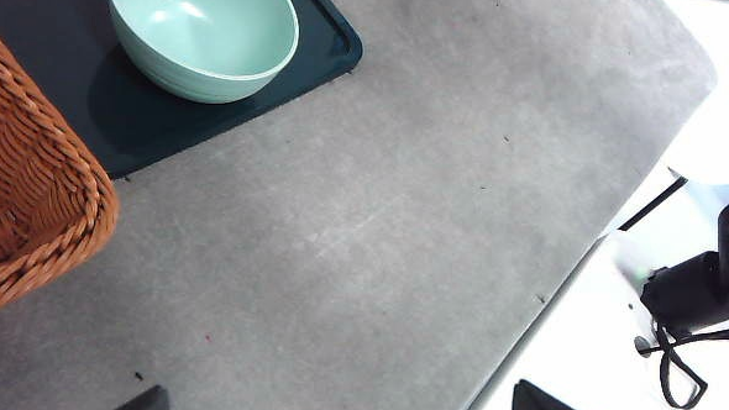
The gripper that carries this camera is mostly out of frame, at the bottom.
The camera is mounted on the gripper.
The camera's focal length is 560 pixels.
Question: How far laterally do the gripper fingers have to travel to be aligned with the dark tray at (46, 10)?
Answer: 19.4 centimetres to the left

Question: Given the gripper's current pointing direction, how far ahead of the fingertips is the dark tray?
Answer: 29.6 centimetres

Question: Please say if the basket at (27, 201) is on the left or right of the tool.
Answer: Left

Question: Please find the distance between the pale green bowl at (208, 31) and the gripper's fingertips.
Answer: 35.8 centimetres

Question: Please tell me how far I should go up or down in the gripper frame to center on the dark tray.
Answer: 9.7 centimetres up

Question: Tell me the distance from the viewpoint to the basket.
Answer: 29.2 centimetres

